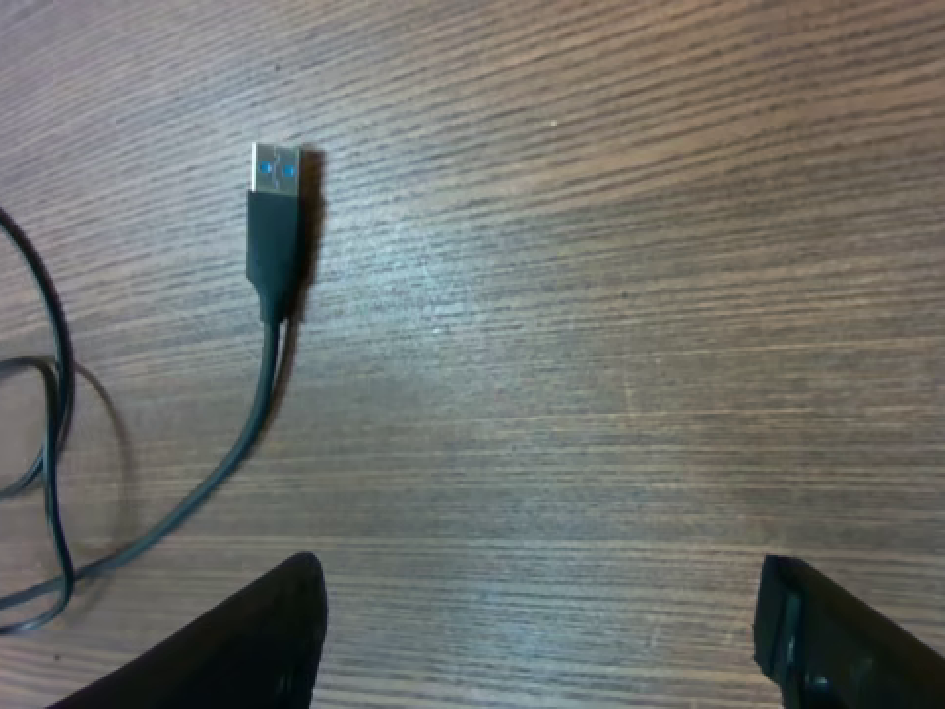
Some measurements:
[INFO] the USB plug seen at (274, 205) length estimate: 0.05 metres.
